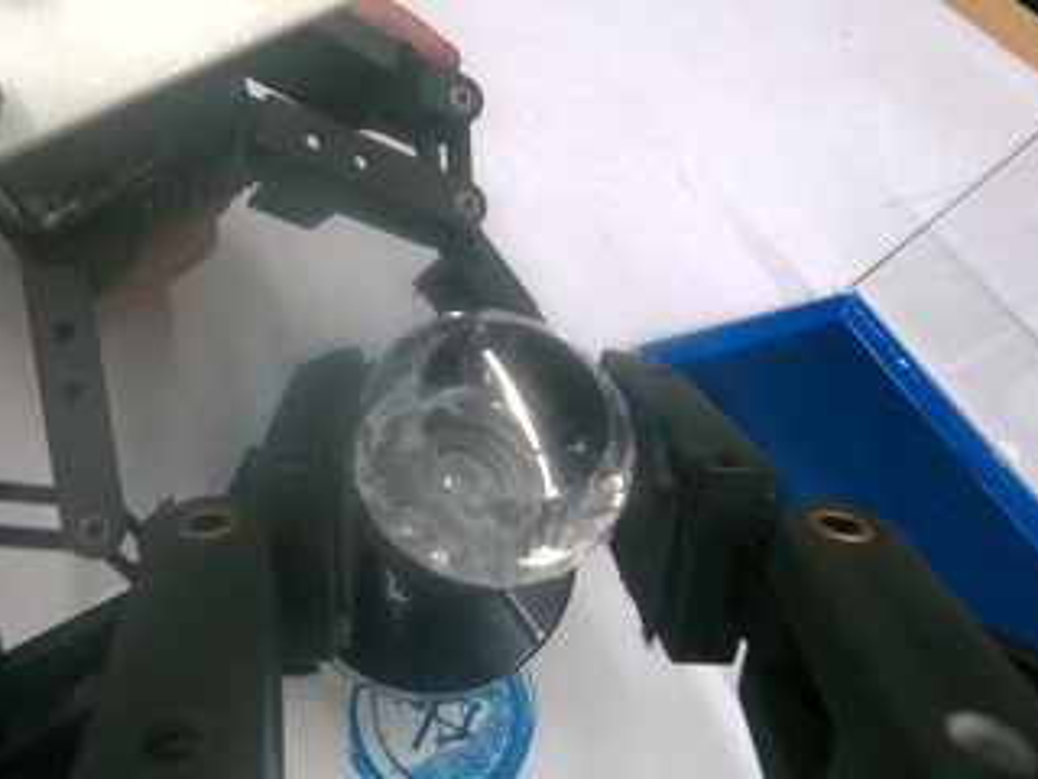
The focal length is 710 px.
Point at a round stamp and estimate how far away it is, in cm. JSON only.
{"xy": [462, 735], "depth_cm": 16.5}
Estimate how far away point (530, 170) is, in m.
0.28
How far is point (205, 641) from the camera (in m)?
0.06
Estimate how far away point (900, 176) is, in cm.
29.8
